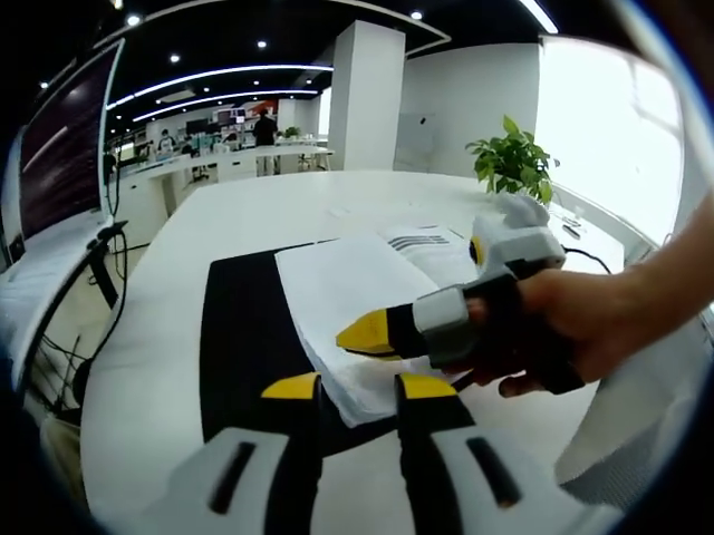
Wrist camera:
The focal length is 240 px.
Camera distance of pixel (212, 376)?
~173 millimetres
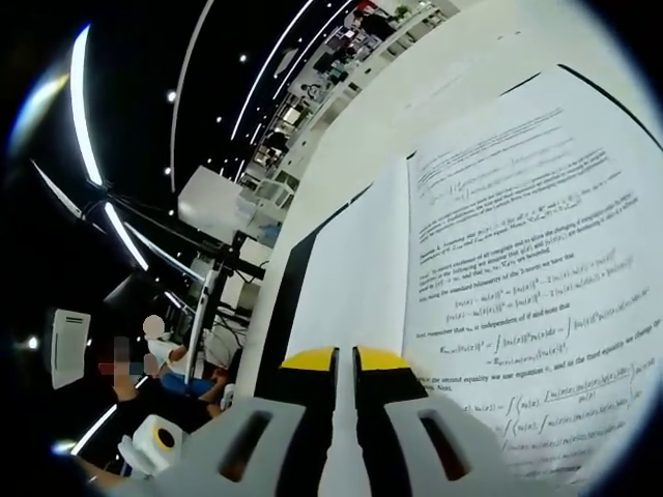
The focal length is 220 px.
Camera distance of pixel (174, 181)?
~3194 millimetres
